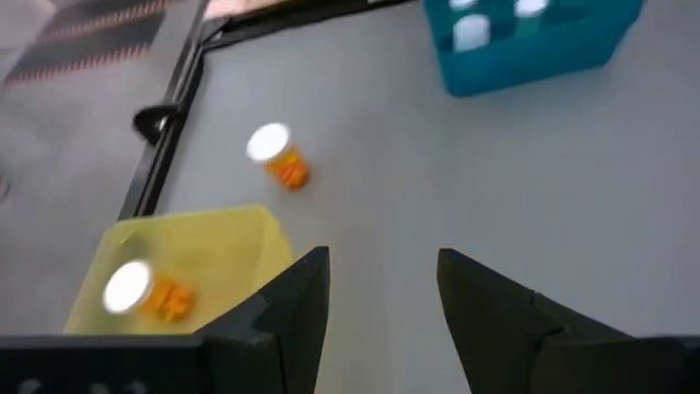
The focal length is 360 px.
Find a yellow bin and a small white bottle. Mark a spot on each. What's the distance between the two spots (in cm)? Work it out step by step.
Yellow bin: pixel (220, 250), depth ≈ 39.8 cm
Small white bottle: pixel (470, 29), depth ≈ 35.2 cm
Difference in the image plane ≈ 35.1 cm
Depth difference = 39.8 − 35.2 = 4.6 cm
Straight-line distance = √(difference in the image plane² + depth difference²) = √(35.1² + 4.6²) = 35.4 cm
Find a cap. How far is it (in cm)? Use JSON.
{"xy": [127, 289], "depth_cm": 32.7}
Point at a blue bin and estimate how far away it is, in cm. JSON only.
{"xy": [572, 45], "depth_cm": 34.4}
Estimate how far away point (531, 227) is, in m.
0.314
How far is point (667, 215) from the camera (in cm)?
28.6
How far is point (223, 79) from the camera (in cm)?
55.3
